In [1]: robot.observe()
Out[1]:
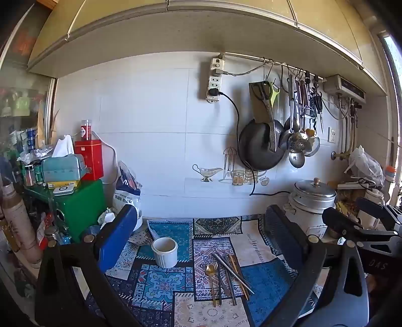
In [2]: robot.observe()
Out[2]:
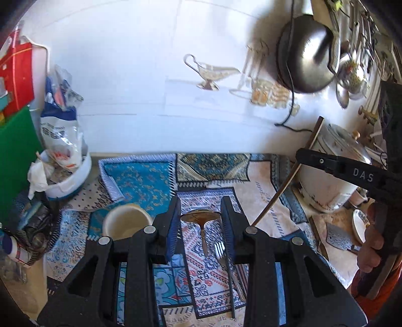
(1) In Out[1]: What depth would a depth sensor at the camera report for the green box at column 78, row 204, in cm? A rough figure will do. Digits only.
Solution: 44
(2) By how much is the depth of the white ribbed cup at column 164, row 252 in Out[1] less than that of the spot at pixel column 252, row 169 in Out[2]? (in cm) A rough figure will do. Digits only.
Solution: 8
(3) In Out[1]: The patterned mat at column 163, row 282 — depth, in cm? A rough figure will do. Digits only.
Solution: 39
